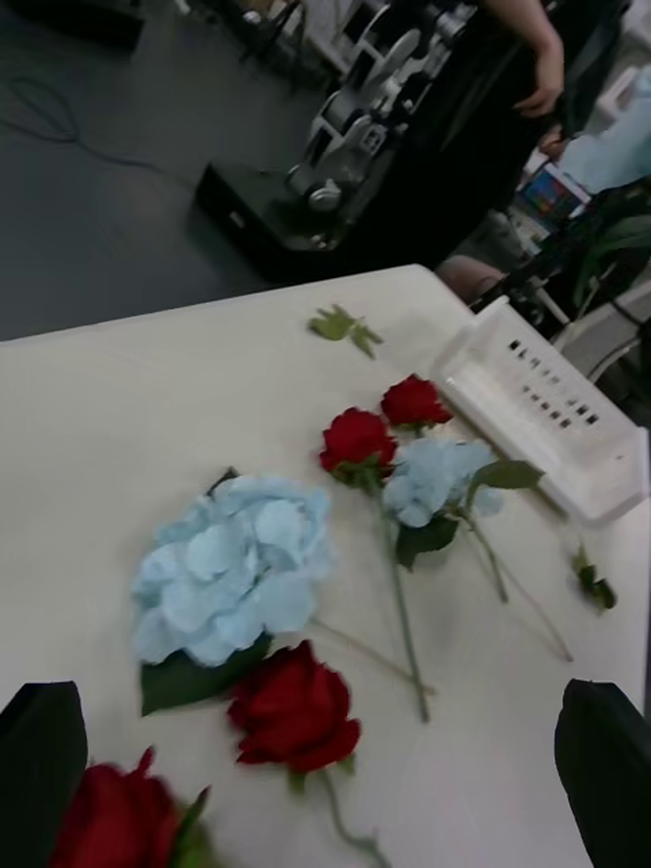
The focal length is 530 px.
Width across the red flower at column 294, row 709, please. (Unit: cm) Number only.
7.6

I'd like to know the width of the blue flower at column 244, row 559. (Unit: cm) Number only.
13.8

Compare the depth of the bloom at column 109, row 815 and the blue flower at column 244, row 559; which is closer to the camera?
bloom

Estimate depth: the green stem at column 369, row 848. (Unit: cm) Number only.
36.5

